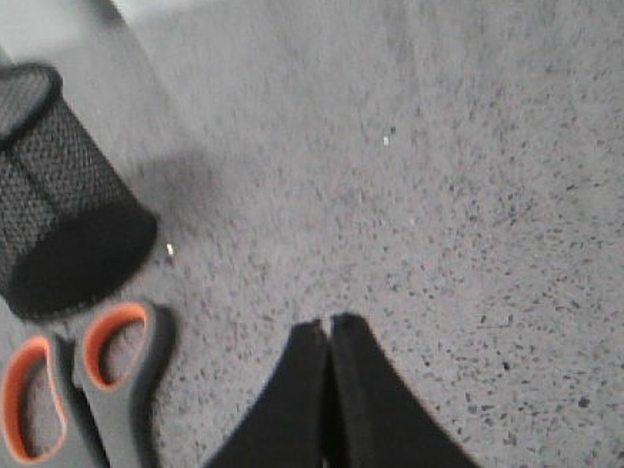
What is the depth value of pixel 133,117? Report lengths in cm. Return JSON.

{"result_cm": 46.8}

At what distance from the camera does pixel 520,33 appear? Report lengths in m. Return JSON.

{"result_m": 0.367}

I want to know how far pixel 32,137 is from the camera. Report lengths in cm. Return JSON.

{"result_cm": 28.6}

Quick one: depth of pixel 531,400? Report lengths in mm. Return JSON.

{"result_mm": 225}

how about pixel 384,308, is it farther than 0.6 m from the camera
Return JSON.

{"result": false}

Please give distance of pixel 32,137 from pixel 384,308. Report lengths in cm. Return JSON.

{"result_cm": 15.8}

